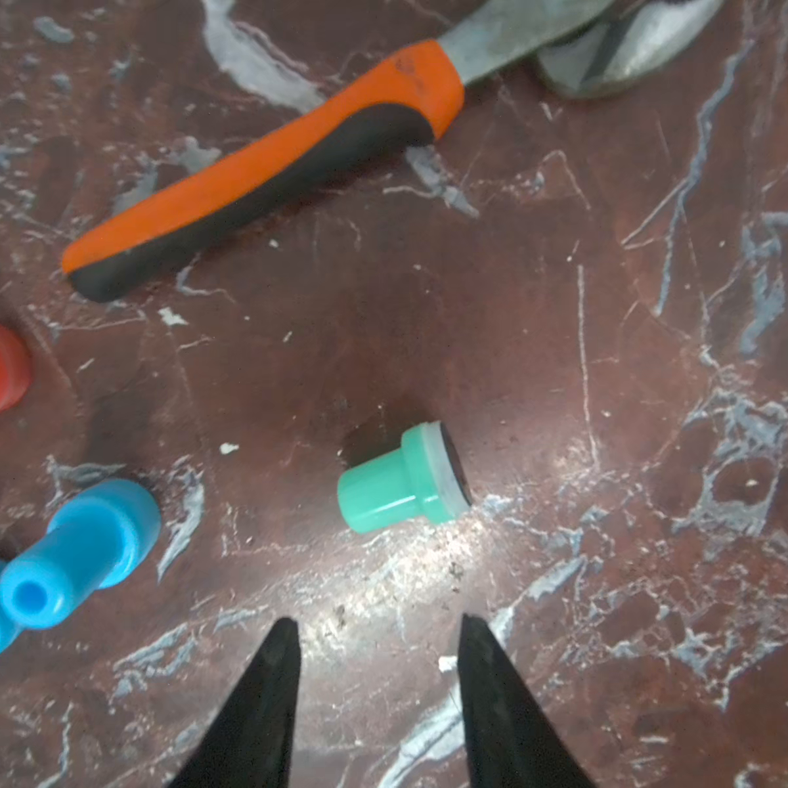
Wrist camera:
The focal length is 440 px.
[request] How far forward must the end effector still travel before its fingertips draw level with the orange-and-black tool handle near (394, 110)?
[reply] ~6.3 centimeters
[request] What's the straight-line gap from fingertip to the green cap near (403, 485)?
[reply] ~3.6 centimeters
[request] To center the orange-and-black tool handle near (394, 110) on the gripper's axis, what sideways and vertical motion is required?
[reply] 0.3 centimeters to the right, then 9.6 centimeters up
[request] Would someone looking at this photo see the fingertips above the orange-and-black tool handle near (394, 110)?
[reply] no
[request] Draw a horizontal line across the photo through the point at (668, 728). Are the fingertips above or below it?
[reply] above
